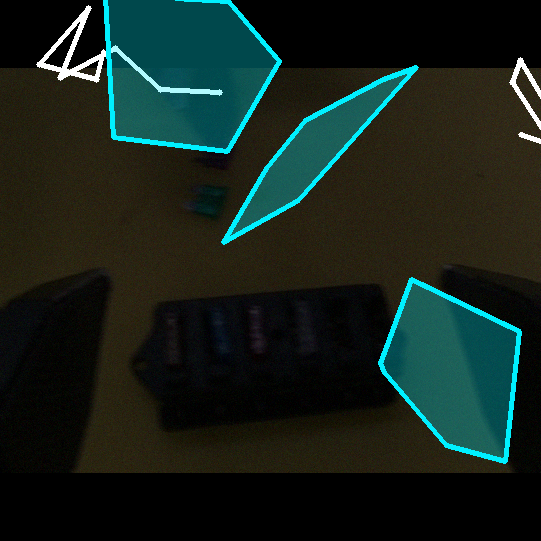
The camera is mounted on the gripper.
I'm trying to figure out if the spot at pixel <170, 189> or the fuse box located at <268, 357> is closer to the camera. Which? The fuse box located at <268, 357>
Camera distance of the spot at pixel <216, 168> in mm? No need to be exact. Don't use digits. Two hundred forty-four millimetres
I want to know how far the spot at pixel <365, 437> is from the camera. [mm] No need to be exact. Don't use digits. One hundred ninety-five millimetres
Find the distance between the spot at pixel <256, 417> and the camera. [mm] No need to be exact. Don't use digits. One hundred eighty-four millimetres
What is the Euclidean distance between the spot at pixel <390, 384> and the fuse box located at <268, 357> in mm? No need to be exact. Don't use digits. Fifty-one millimetres
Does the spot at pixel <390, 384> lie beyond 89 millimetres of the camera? Yes
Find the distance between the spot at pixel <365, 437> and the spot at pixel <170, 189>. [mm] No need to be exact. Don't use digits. One hundred forty-one millimetres
